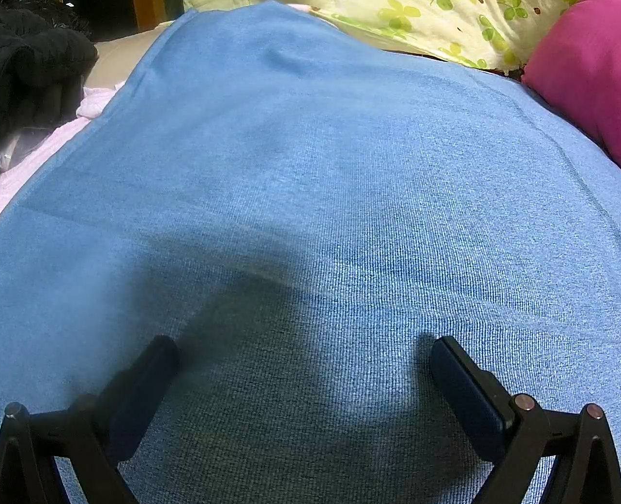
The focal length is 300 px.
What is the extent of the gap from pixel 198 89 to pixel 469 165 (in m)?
0.29

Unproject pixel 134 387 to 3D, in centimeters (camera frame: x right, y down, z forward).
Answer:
(-5.2, 4.0, 7.0)

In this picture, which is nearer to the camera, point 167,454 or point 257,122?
point 167,454

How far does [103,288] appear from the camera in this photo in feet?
0.40

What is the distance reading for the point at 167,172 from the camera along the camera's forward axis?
0.18 metres

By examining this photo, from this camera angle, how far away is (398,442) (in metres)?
0.09

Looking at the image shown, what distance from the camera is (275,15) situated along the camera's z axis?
13.74 inches

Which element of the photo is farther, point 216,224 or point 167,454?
point 216,224

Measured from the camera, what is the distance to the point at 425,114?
23.5cm

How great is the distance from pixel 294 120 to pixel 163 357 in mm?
199

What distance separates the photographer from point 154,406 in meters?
0.08

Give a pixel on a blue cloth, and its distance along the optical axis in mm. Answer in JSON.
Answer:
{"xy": [303, 193], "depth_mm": 165}

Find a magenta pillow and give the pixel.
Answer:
(613, 77)

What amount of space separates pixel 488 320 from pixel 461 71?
44.5 cm

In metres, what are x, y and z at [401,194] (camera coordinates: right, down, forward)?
(0.053, -0.033, 0.164)

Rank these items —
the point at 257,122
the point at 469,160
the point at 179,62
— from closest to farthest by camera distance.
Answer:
1. the point at 469,160
2. the point at 257,122
3. the point at 179,62

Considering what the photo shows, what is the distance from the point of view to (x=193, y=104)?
25.6 cm

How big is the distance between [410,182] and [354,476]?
0.16 metres

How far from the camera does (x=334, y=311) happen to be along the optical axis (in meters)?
0.12
